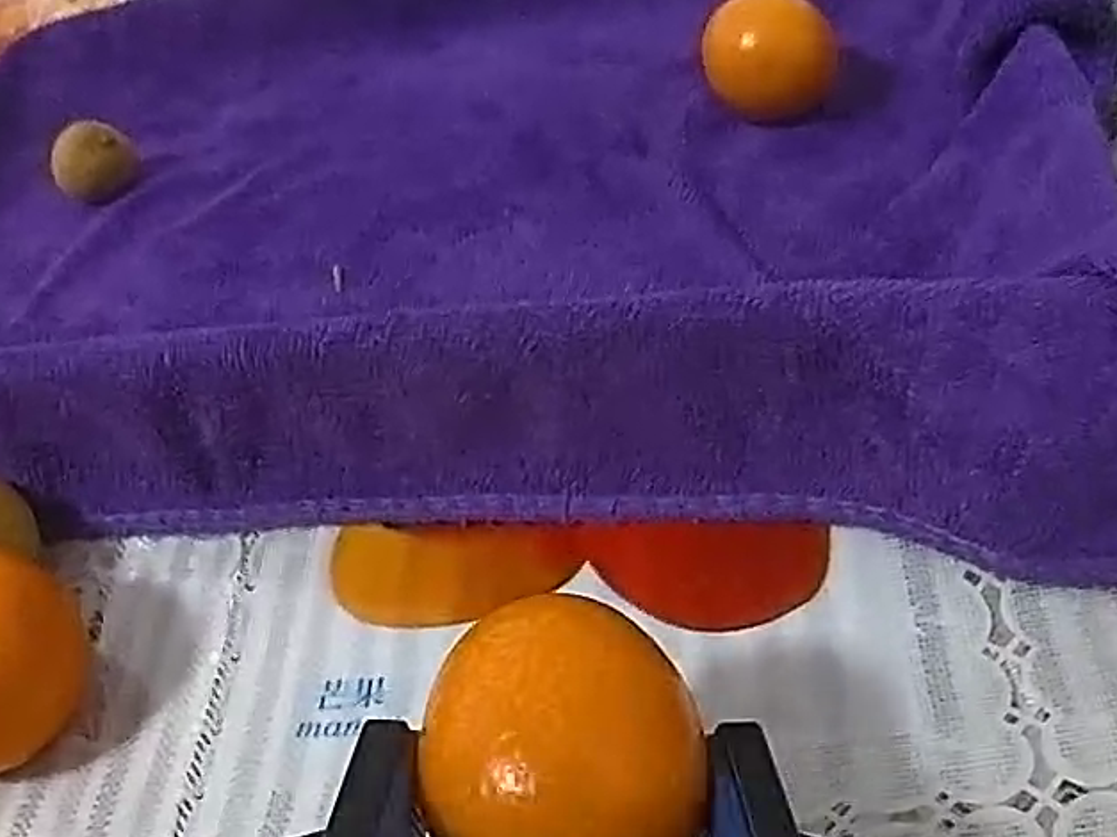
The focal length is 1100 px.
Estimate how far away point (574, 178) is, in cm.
24.1
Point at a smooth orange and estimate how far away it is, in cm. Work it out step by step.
Position in the image: (563, 755)
Endpoints: (415, 758), (708, 758)
Span in pixels = 708 - 415 = 293 px
Real span ~ 2.9 cm
Distance from the camera = focal length * real span / span in pixels = 1100 * 2.9 / 293 = 10.9 cm
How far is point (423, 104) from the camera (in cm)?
29.0
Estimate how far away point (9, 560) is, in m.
0.165
